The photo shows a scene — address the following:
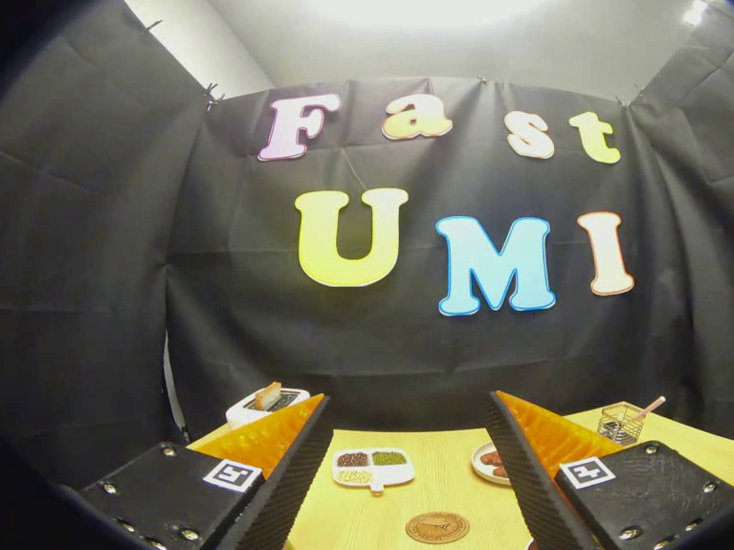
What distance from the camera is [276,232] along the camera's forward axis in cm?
87.9

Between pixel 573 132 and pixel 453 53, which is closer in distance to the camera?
pixel 573 132

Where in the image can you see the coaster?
[437, 527]

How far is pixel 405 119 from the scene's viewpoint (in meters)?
0.928

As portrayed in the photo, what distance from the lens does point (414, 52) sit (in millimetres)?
1378

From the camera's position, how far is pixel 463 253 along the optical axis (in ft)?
2.698

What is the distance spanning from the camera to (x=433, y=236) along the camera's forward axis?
2.748 feet

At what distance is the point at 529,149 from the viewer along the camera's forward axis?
86.0cm

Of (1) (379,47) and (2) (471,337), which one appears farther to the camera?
(1) (379,47)

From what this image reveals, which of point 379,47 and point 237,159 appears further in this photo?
point 379,47

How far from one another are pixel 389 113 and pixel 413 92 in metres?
0.158

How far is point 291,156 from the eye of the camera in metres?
0.933

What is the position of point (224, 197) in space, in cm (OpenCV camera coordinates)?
(-47.0, -28.2, 91.7)

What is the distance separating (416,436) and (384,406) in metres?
0.140

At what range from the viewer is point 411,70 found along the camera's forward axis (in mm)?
1534

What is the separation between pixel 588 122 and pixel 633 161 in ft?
0.828

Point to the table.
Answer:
(383,531)

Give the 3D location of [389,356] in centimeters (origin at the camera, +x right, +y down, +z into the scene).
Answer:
(5.3, 24.3, 79.1)

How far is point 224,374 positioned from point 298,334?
290 millimetres
